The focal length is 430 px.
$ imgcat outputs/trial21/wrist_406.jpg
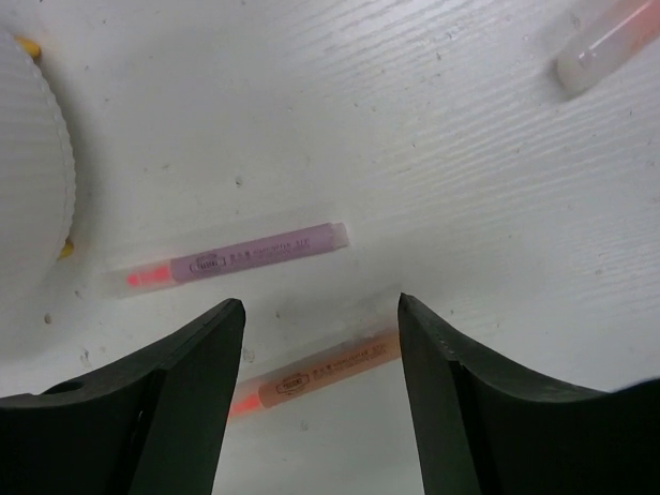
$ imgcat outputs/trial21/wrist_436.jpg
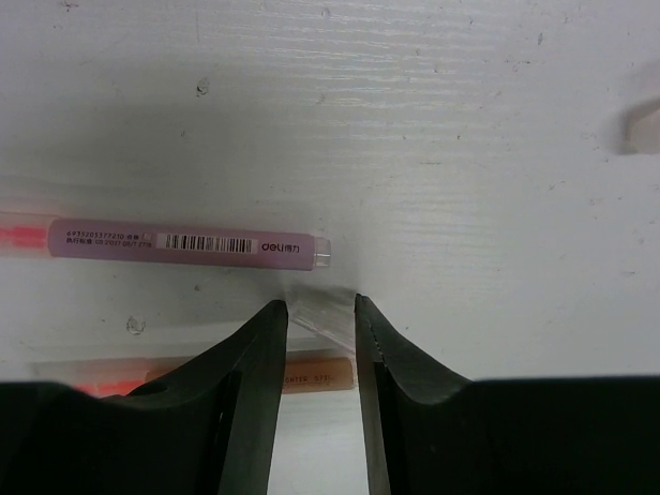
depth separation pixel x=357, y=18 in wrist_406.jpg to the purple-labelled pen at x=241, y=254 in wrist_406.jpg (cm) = 3.0
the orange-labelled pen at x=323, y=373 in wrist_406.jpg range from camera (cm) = 19.9
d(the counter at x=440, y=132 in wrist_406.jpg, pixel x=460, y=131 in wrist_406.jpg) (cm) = 0.7
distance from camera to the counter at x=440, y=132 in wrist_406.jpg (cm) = 16.8
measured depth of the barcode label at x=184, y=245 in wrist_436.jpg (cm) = 12.5
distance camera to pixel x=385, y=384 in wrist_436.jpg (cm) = 7.4
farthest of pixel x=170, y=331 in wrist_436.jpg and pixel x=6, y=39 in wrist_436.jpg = pixel x=170, y=331 in wrist_436.jpg
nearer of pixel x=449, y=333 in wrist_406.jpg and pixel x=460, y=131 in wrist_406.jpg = pixel x=449, y=333 in wrist_406.jpg
